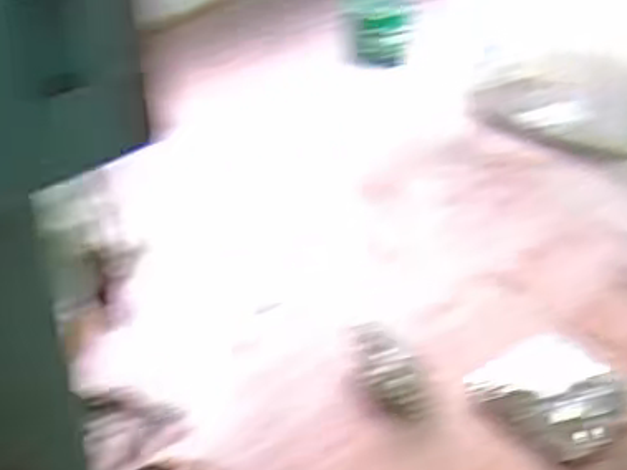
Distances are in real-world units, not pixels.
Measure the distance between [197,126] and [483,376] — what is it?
525 millimetres

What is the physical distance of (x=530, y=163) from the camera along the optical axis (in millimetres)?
885

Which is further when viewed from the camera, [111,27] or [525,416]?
[525,416]

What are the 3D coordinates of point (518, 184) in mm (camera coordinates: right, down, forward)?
(189, -47, 863)

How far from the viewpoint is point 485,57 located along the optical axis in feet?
3.269

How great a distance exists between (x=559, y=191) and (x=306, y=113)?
33.7 cm

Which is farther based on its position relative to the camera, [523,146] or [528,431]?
[523,146]

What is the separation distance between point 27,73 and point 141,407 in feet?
1.335

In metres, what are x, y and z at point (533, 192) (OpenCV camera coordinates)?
(0.199, -0.039, 0.844)

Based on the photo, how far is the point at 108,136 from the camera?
0.299 metres

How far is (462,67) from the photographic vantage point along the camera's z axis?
1014mm

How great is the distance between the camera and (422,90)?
103.5 cm

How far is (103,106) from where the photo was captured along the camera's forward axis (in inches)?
11.55

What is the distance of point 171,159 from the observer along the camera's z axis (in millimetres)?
1033

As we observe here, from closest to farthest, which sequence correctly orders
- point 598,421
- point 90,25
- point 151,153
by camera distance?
point 90,25
point 598,421
point 151,153

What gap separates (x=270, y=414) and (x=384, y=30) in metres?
0.407

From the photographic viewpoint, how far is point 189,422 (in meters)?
0.638

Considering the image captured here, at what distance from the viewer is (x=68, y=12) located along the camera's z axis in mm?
273

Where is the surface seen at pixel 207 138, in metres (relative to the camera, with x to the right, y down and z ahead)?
(-0.109, -0.102, 1.046)

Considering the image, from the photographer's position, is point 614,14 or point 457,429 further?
point 614,14

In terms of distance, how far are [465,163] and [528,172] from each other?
0.080 meters

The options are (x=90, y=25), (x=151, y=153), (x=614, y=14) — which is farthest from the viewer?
(x=151, y=153)

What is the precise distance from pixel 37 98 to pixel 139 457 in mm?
373
